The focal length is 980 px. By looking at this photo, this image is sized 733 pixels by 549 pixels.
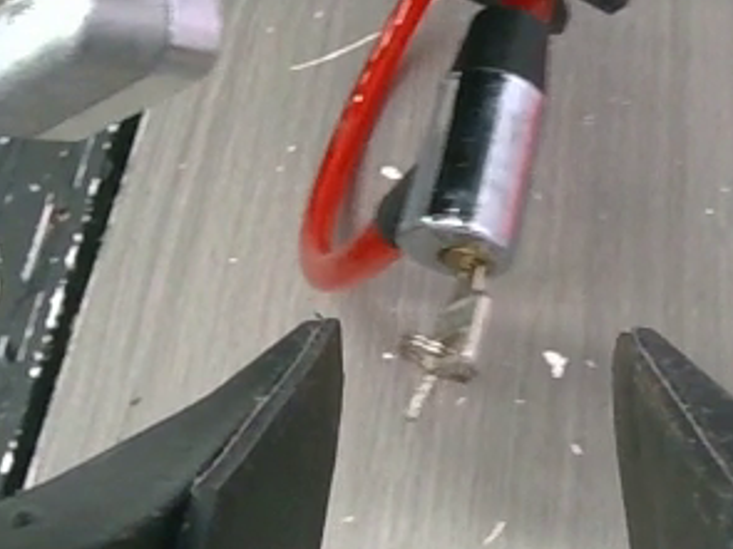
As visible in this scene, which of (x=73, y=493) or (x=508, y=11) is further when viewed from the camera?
(x=508, y=11)

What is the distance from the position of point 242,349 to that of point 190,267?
44mm

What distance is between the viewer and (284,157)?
418mm

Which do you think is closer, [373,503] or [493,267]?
[493,267]

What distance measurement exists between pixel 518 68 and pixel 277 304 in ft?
0.670

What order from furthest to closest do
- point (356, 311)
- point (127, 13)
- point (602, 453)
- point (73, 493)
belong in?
point (356, 311) → point (602, 453) → point (127, 13) → point (73, 493)

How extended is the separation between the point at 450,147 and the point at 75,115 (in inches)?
3.15

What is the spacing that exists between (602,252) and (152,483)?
303mm

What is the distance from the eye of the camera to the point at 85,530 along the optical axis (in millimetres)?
76

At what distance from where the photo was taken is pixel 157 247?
1.354 ft

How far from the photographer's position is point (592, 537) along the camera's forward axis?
329 millimetres

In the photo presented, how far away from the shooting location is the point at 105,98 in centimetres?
14.0

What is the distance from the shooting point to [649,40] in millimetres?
404

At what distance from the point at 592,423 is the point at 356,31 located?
0.206 metres

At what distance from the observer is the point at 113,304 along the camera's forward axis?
40.6cm

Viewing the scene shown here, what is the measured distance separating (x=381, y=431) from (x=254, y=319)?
0.069m

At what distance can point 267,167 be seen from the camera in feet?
1.370

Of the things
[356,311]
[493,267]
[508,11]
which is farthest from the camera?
[356,311]

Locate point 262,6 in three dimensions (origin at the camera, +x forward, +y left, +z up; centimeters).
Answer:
(45.4, 4.7, 12.4)

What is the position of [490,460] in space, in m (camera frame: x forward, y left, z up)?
(0.347, -0.045, -0.066)

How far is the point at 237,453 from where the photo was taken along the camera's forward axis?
0.316 ft

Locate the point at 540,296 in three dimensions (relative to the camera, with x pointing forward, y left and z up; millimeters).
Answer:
(368, -67, -8)

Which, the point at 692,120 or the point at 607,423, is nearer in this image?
the point at 607,423
